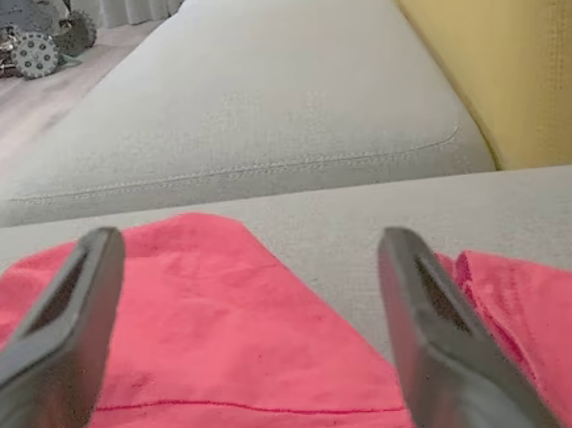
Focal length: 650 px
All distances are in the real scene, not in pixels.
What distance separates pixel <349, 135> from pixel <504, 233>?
30.6 cm

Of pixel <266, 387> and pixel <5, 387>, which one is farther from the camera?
pixel <266, 387>

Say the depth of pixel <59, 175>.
71.1 cm

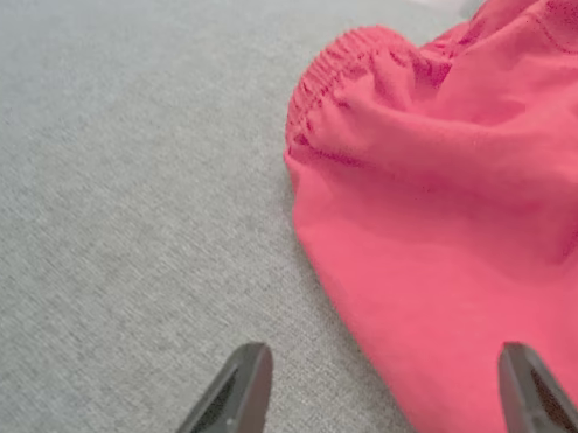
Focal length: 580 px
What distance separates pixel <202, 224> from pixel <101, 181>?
5.1 cm

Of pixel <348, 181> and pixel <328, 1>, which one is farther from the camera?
pixel <328, 1>

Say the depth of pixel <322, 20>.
36.2 cm

